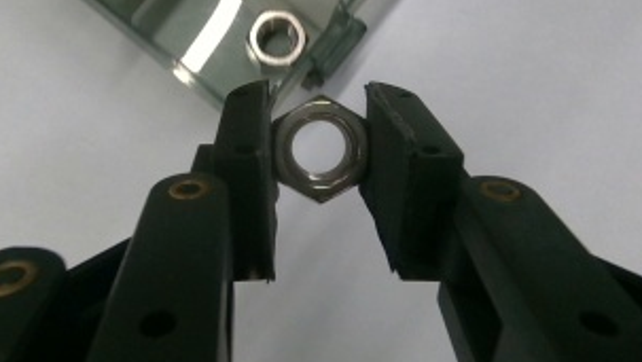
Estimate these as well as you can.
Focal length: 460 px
Q1. Can you tell how far point (403, 39) is from the camera in inches? A rough figure will do. Leave out the unit.
A1. 7

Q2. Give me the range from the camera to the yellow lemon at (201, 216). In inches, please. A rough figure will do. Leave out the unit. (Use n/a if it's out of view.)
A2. n/a

Q3. Is a steel hex nut visible?
A3. yes

Q4. Tell me the distance from the viewpoint to point (272, 286). In inches, please. A rough figure will do. Leave out the unit.
A4. 7

